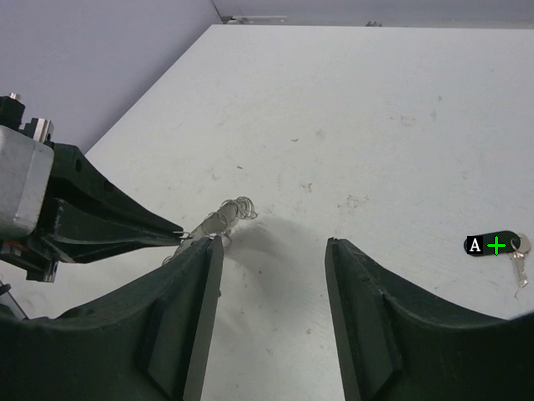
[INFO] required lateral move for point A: Right
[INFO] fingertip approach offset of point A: 4.2 inches
